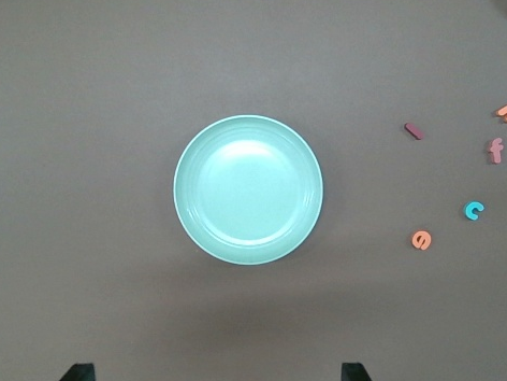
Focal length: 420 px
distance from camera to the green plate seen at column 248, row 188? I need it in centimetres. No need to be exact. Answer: Approx. 57 centimetres
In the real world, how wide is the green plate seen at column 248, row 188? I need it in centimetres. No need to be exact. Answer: Approx. 20 centimetres
